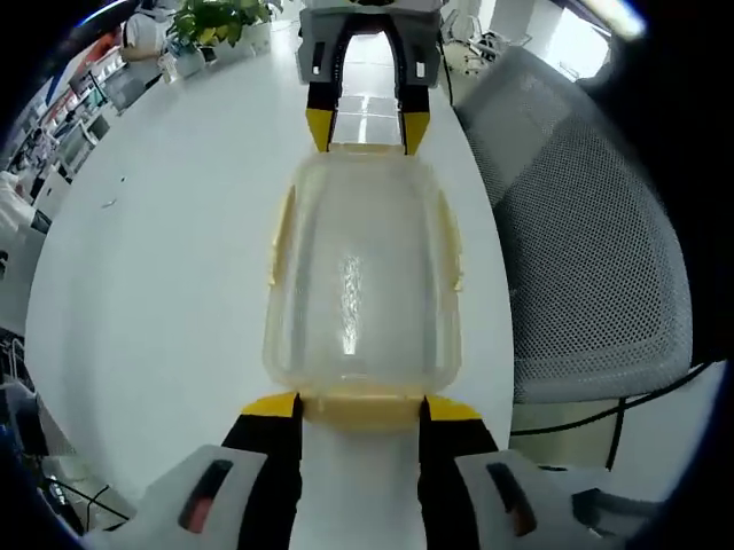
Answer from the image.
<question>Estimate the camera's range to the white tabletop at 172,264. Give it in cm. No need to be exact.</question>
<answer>20</answer>
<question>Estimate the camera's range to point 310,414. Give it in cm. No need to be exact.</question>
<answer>11</answer>
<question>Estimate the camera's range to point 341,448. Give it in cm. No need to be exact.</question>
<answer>15</answer>
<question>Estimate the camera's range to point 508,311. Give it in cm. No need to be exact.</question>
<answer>19</answer>
